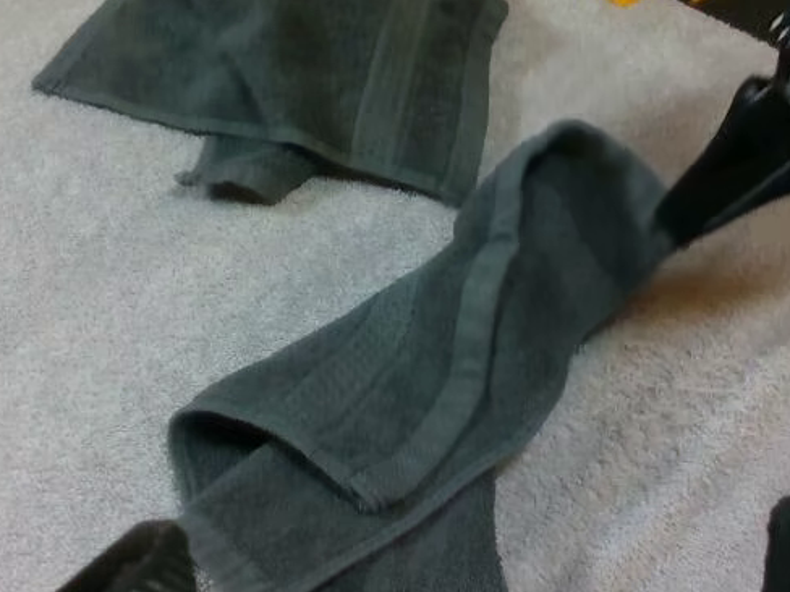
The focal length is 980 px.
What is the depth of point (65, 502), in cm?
39.8
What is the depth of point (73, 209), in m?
0.50
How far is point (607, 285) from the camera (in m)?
0.47
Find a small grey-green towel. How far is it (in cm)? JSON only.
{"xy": [318, 52], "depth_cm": 54.4}
